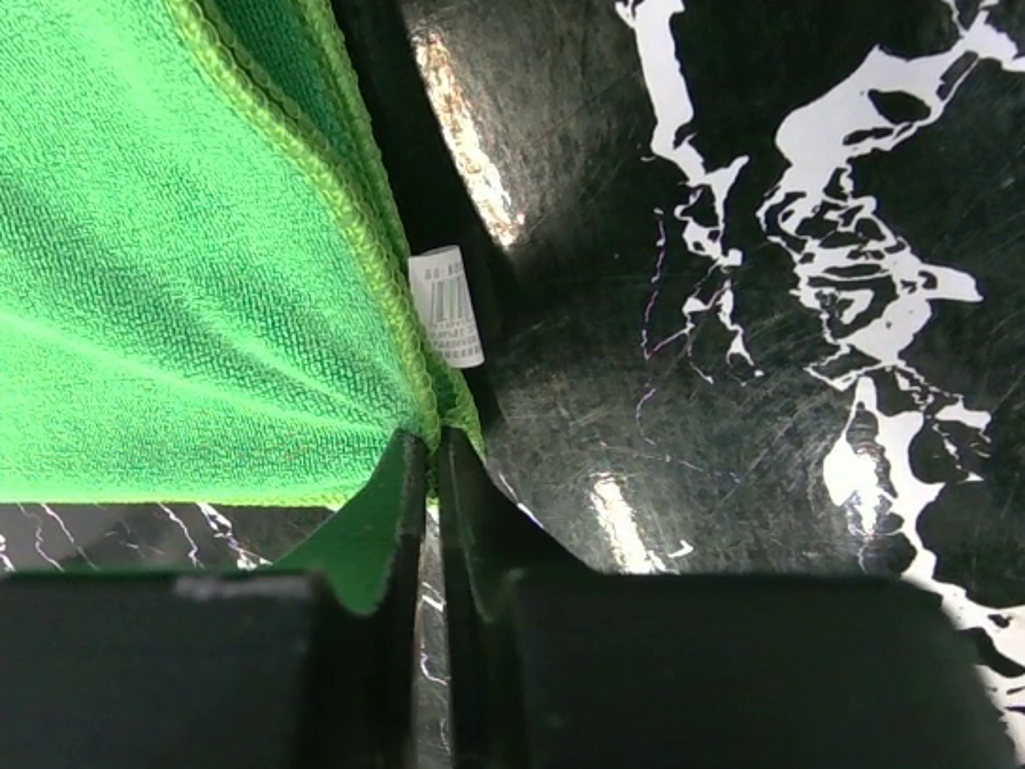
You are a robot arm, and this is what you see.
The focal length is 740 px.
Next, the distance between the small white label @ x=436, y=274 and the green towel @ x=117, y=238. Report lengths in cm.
It's about 6.8 centimeters.
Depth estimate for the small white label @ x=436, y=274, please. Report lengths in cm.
That's 14.0 centimeters.
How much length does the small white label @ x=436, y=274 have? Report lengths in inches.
around 0.9 inches
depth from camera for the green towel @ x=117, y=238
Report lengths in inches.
Estimated at 6.0 inches.
